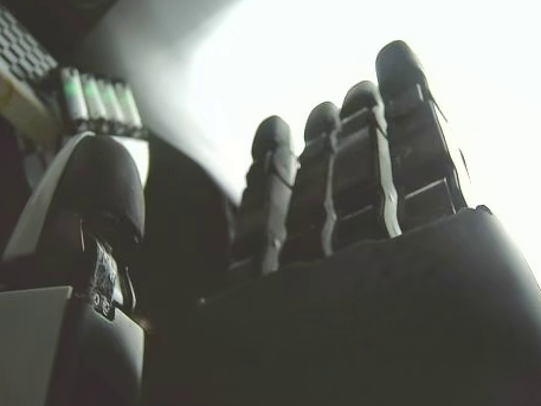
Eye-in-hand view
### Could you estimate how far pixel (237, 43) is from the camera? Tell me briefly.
Approximately 46.3 cm.

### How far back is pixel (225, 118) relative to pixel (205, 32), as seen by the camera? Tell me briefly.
The gap is 8.9 cm.

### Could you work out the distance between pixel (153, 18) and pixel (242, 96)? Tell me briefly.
I'd say 14.2 cm.

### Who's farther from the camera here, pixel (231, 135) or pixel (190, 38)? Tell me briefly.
I think pixel (231, 135).

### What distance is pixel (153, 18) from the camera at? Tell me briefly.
Looks like 48.9 cm.

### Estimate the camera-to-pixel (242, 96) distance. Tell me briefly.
Roughly 51.6 cm.

